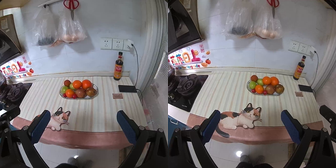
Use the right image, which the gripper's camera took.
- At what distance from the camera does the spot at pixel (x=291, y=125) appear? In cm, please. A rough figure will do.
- Approximately 8 centimetres
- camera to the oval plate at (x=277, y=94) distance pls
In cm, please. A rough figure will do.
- Approximately 54 centimetres
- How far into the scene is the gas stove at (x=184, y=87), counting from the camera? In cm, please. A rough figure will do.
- Approximately 54 centimetres
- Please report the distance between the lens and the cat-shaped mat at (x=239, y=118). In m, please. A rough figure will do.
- Approximately 0.43 metres
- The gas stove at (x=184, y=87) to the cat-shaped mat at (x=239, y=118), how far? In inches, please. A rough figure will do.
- Approximately 23 inches
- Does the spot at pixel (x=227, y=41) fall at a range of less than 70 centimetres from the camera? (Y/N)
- Y
